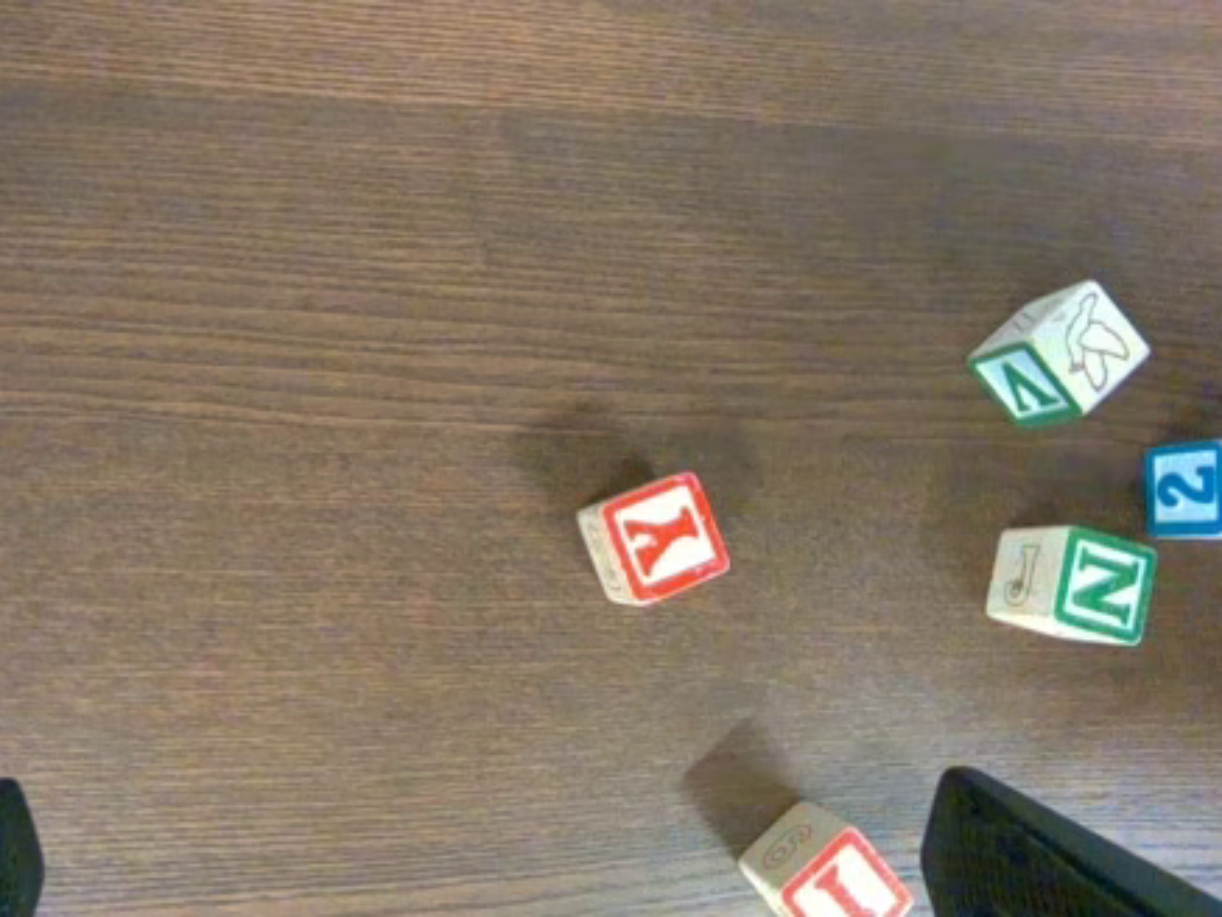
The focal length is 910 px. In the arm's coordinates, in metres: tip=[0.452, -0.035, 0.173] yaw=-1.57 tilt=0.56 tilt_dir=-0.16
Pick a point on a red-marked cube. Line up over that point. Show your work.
Red-marked cube: at (650, 532)
Going straight down, the gripper lands at: (425, 677)
Offset right in the image ≈ 0.060 m
Offset up in the image ≈ 0.042 m
Image right, in the arm's axes = (cos(yaw), sin(yaw)) = (cos(-1.57), sin(-1.57)) = (0.001, -1.000)
Image up, in the arm's axes = (-sin(yaw), cos(yaw)) = (1.000, 0.001)
Move = offset right · image right + offset up · image up = 0.060 · (0.001, -1.000) + 0.042 · (1.000, 0.001) = (0.042, -0.060) m
Goal = tip + move = (0.452, -0.035) + (0.042, -0.060) = (0.494, -0.095) m
Length of the move = √(0.042² + (-0.060)²) = 0.073 m
Already lined up (within 0.02 m)? 0.073 ≥ 0.02, so no
